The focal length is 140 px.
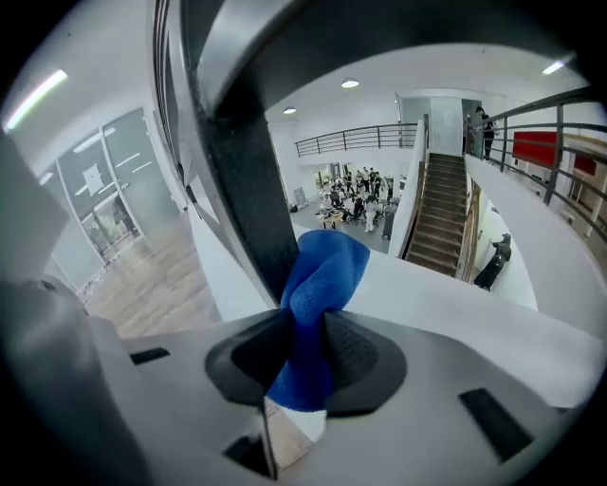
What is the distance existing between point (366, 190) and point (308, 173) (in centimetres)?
389.5

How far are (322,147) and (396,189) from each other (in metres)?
3.99

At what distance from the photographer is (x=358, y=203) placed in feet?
19.13

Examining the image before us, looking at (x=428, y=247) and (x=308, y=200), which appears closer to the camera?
(x=428, y=247)

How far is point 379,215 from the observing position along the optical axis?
17.639 feet

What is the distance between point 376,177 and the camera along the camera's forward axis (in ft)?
25.90

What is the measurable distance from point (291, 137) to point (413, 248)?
310.11 inches

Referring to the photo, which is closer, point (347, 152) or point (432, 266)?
point (432, 266)

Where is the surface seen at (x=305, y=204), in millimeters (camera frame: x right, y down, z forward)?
(7, -2064, 8648)

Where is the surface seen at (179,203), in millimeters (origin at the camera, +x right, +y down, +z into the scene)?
(-2640, -722, 2384)

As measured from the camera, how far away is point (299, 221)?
699.4 cm

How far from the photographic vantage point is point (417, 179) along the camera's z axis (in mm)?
2751

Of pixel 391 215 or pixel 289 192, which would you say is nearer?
pixel 391 215

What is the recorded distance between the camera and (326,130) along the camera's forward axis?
5743 millimetres

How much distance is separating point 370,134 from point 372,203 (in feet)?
9.16

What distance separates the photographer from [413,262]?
286.7 cm

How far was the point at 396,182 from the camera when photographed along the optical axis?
15.852 ft
